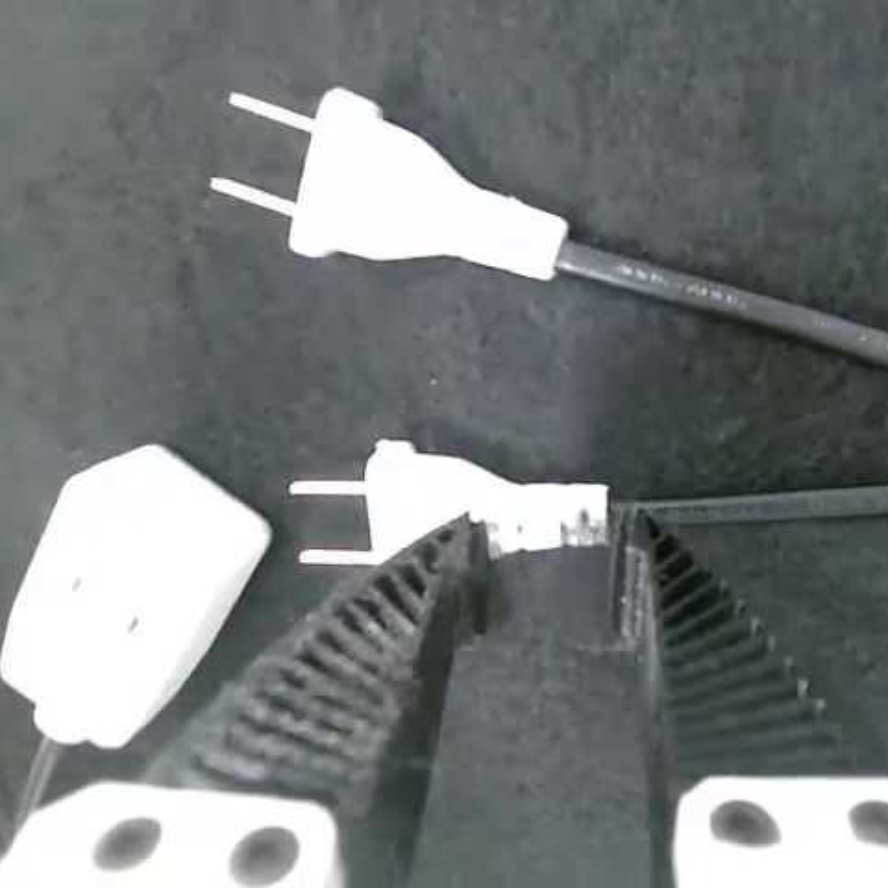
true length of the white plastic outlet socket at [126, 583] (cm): 5.7
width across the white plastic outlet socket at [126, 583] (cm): 3.3
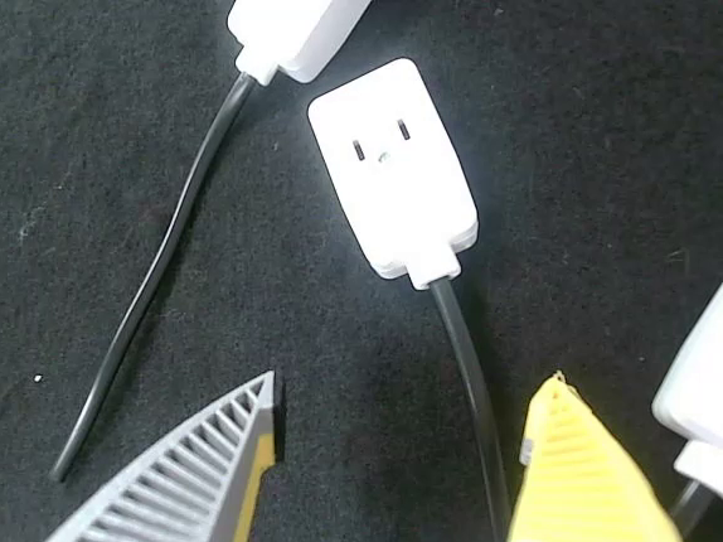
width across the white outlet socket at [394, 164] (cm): 3.0
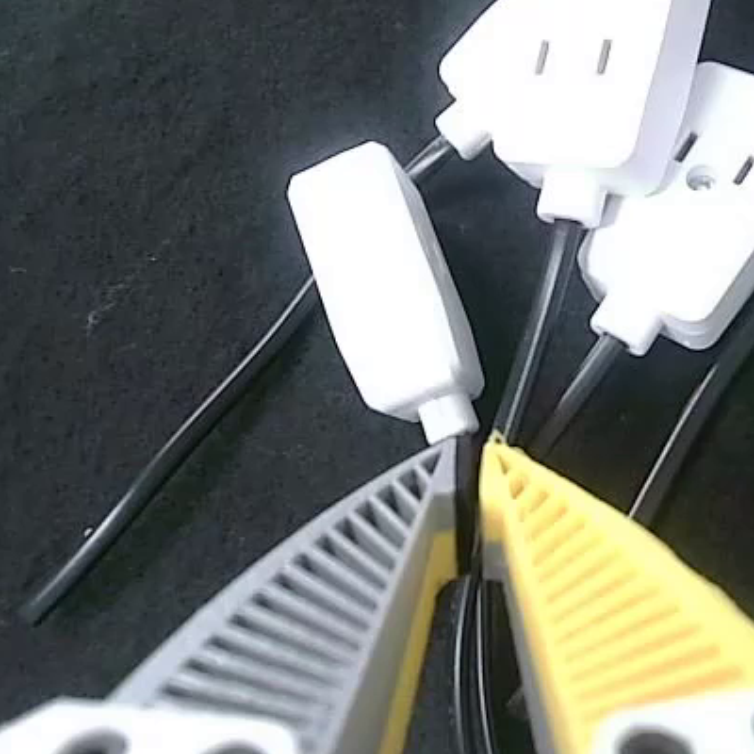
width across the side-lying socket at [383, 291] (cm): 2.6
